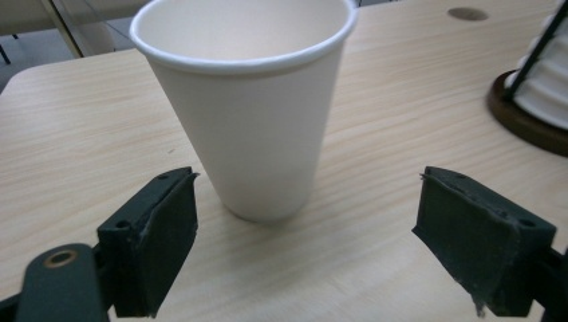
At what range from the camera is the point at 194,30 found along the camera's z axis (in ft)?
0.475

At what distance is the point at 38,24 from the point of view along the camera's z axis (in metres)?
1.146

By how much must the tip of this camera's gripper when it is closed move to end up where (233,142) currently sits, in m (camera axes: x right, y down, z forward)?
(-0.030, -0.015, 0.004)

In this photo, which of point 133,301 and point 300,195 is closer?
point 133,301

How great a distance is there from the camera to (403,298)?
14.3 cm

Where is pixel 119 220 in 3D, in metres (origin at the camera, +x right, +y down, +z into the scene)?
(-0.037, 0.013, 0.065)

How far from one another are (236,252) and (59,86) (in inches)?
10.62

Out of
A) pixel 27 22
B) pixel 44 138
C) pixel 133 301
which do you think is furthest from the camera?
pixel 27 22

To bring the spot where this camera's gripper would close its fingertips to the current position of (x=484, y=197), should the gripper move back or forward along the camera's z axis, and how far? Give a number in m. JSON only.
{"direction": "back", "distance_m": 0.040}

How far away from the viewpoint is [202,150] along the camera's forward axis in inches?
5.16

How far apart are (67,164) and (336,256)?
0.669ft

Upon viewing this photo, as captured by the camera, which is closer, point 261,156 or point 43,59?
point 261,156

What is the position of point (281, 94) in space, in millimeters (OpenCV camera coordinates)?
(-1, -24, 103)

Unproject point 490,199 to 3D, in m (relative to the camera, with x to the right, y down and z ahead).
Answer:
(0.053, 0.010, 0.073)

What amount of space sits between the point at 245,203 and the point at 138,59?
260mm

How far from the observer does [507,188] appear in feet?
0.614

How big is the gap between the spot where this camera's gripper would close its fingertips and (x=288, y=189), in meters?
0.043

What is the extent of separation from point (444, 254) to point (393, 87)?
21.7 centimetres

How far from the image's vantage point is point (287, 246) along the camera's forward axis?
0.539 feet

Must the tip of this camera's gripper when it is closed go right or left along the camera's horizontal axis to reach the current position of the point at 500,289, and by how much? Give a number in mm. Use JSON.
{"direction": "right", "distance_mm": 40}

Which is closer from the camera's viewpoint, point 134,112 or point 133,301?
point 133,301

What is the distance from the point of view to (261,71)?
92mm

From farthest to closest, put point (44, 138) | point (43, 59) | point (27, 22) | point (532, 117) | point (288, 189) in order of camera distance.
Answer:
point (43, 59)
point (27, 22)
point (44, 138)
point (532, 117)
point (288, 189)

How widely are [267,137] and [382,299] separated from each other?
0.099 meters

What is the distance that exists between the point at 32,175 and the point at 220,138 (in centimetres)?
18.2

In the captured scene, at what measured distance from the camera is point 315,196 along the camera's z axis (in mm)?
188

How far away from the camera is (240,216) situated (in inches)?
6.93
